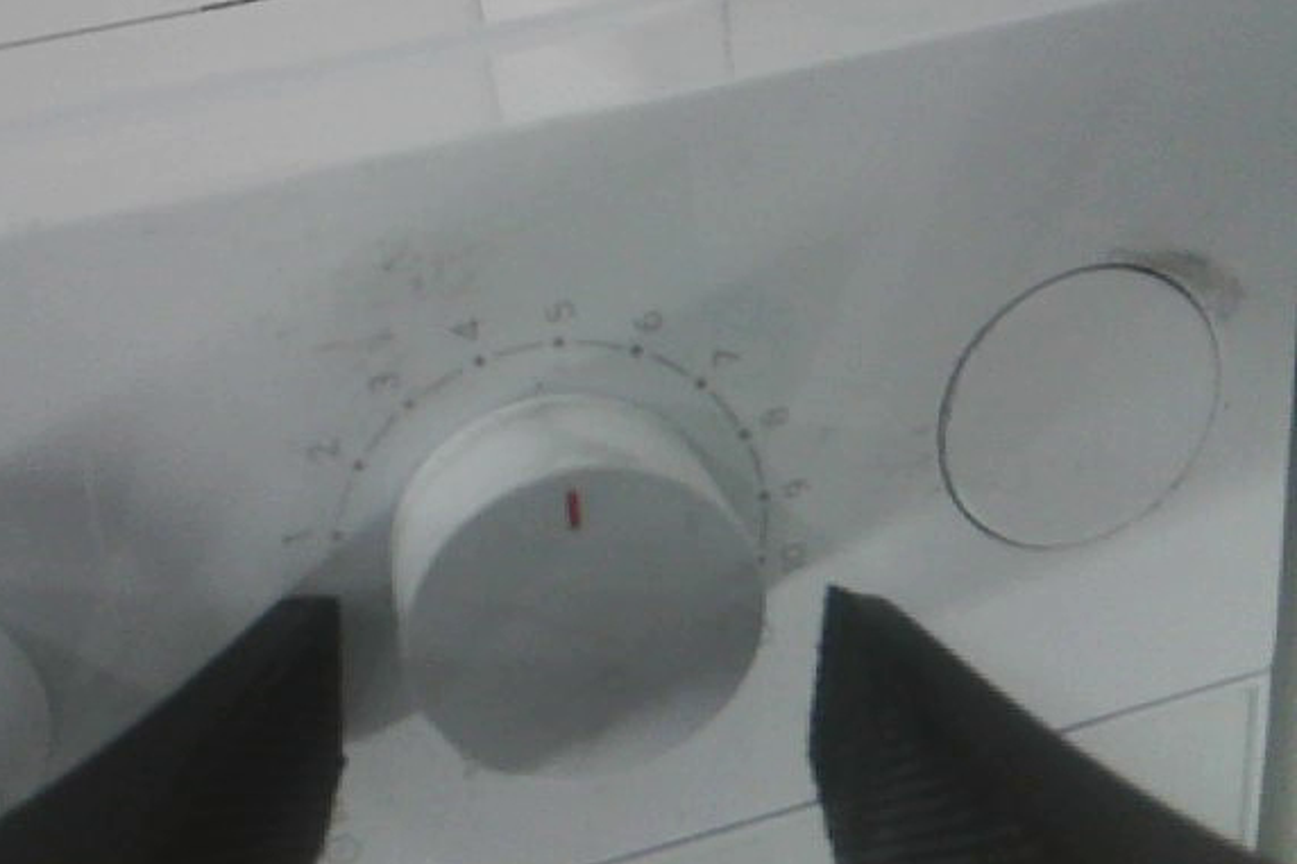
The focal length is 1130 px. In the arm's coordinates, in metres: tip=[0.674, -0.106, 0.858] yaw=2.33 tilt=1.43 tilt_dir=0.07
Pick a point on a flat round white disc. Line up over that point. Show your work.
Flat round white disc: pixel (1082, 409)
Spot straight below the gripper: (643, 664)
Error right in the picture ≈ -0.018 m, ignoring height (the point only appears right of the landing spot because of the viewpoint)
Error up in the picture ≈ -0.001 m
Picture right, in the arm's axes = (cos(yaw), sin(yaw)) = (cos(2.33), sin(2.33)) = (-0.688, 0.725)
Picture up, in the arm's axes = (-sin(yaw), cos(yaw)) = (-0.725, -0.688)
Move = error right × picture right + error up × picture up = -0.018 × (-0.688, 0.725) + (-0.001) × (-0.725, -0.688) = (0.013, -0.012) m
Target = tip + move = (0.674, -0.106) + (0.013, -0.012) = (0.687, -0.118) m
Distance to move = √(0.013² + (-0.012)²) = 0.018 m
Lined up before the move (within 0.02 m)? 0.018 < 0.02, so yes
